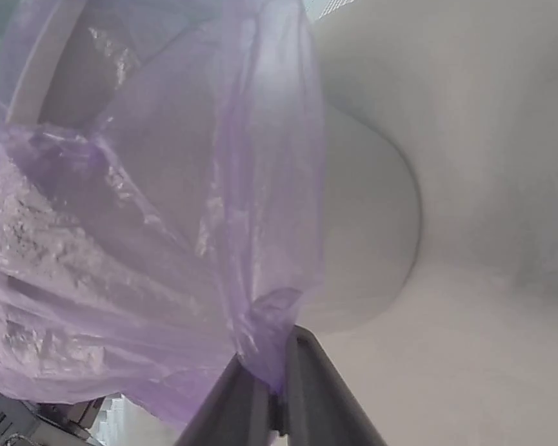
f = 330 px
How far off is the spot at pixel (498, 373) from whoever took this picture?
17.4 centimeters

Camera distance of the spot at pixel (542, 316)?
15.9 centimeters

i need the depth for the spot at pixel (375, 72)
29.4 centimeters

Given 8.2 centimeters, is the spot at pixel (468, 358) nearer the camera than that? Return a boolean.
False

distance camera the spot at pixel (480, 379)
18.3 centimeters

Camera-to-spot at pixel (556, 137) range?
16.0 centimeters

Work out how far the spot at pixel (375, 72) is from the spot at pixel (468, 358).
25.5 centimeters

